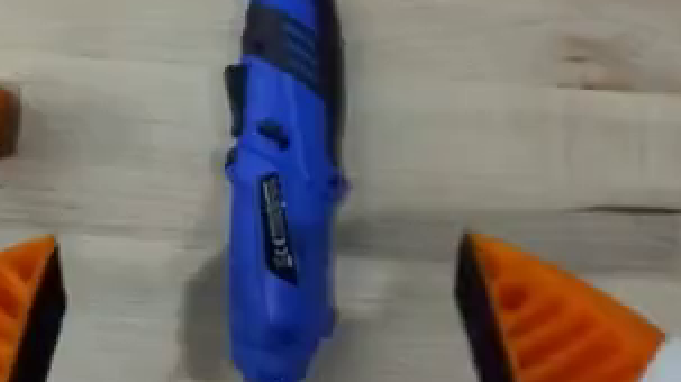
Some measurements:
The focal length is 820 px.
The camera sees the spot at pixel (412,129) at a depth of 42 centimeters.
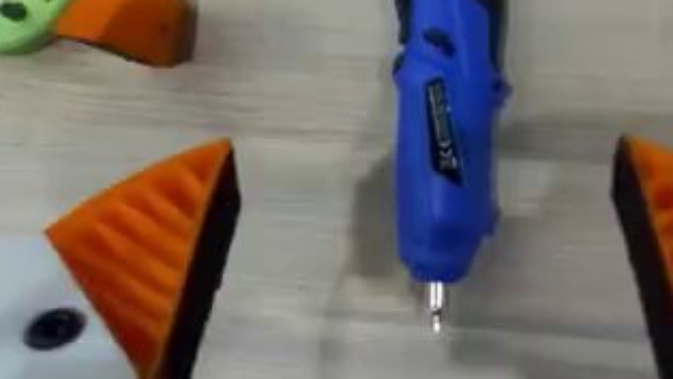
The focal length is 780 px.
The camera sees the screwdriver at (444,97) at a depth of 36 centimeters.
